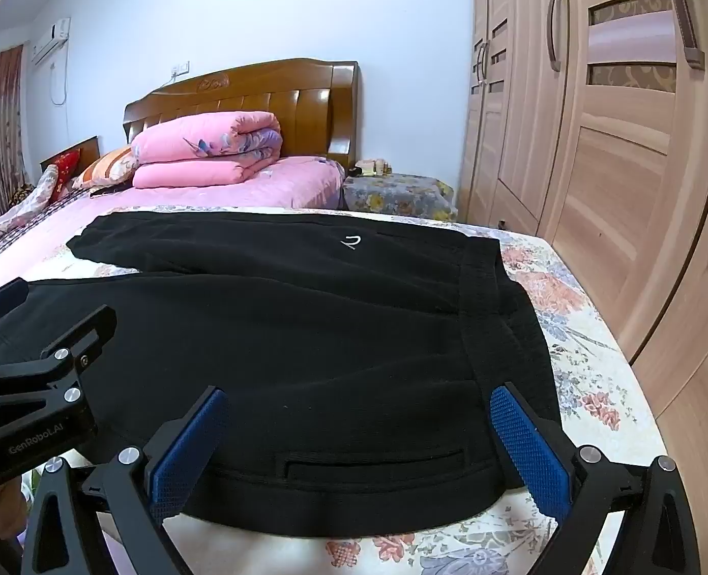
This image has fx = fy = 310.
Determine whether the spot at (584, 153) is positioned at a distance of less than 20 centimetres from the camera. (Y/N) N
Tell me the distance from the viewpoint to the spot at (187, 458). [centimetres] About 7.0 centimetres.
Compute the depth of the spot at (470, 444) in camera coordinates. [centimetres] About 17.5 centimetres from the camera.
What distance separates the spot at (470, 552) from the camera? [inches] Depth: 5.0 inches.
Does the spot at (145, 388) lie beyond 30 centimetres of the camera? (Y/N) N
